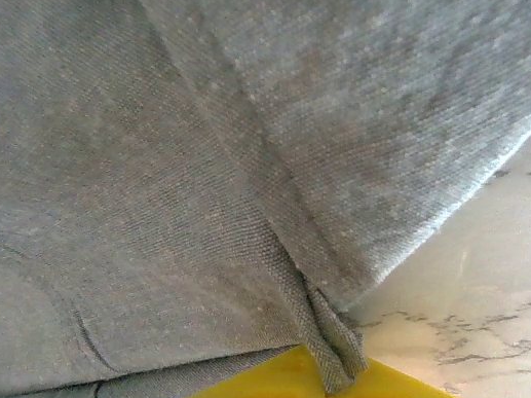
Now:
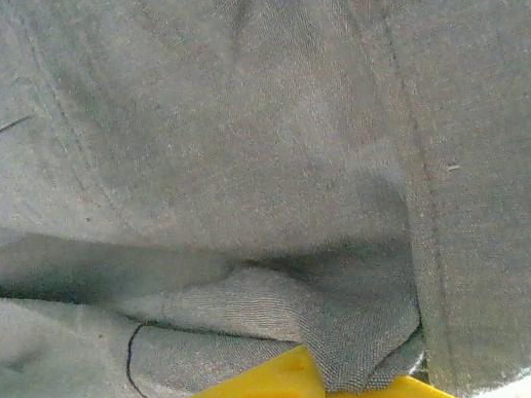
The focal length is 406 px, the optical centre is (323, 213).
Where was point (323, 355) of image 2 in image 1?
moved
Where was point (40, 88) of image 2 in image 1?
out of view
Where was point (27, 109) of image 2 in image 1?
out of view
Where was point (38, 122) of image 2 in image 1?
out of view
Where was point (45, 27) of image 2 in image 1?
out of view
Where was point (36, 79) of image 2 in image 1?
out of view
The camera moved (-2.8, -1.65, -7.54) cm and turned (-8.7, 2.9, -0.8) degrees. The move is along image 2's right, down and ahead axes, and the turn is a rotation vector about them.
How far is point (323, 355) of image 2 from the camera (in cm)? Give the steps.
Same point in image 1: it moved, so can't triangulate
Estimated depth ≈ 8.1 cm
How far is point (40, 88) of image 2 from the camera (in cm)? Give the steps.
Same point in image 1: out of view, so can't triangulate
Estimated depth ≈ 12.2 cm
